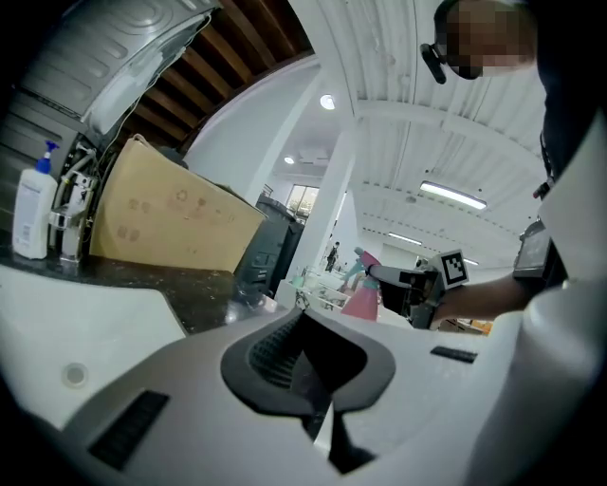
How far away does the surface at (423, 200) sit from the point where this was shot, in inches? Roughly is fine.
About 95 inches from the camera.

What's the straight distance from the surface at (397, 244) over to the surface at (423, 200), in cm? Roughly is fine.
roughly 177 centimetres

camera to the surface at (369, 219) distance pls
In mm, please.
4141 millimetres from the camera.

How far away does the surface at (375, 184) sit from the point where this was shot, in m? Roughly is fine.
Around 2.83 metres.

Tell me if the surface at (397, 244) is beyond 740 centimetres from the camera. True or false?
False

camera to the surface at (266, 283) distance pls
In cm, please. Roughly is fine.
Somewhere near 130 centimetres.

